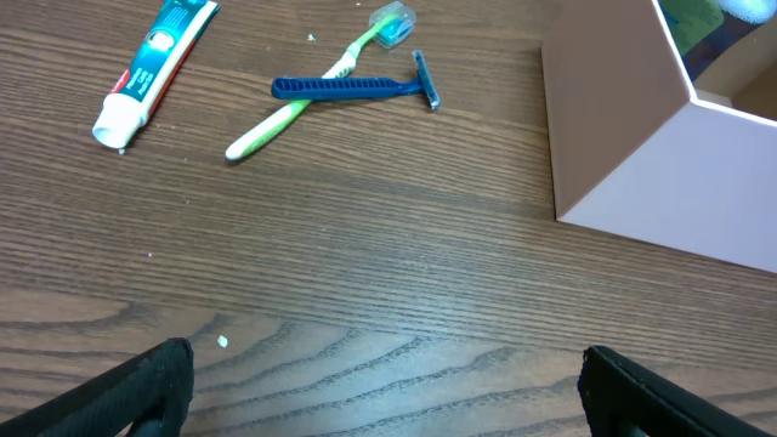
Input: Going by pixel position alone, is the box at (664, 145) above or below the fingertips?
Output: Above
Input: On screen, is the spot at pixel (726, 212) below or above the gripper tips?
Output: Above
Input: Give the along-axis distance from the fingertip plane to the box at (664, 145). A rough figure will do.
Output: 11 centimetres
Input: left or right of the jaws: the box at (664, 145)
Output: Right
